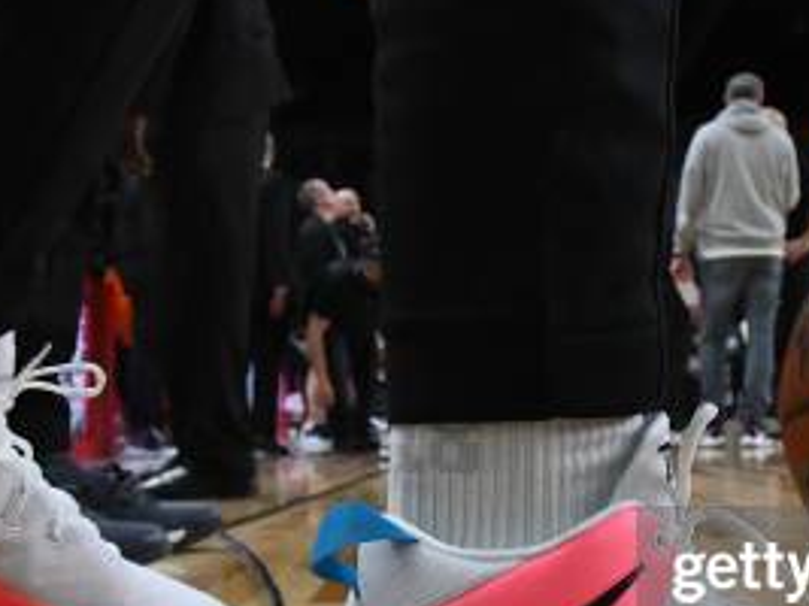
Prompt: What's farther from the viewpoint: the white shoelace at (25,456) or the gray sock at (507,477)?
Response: The white shoelace.

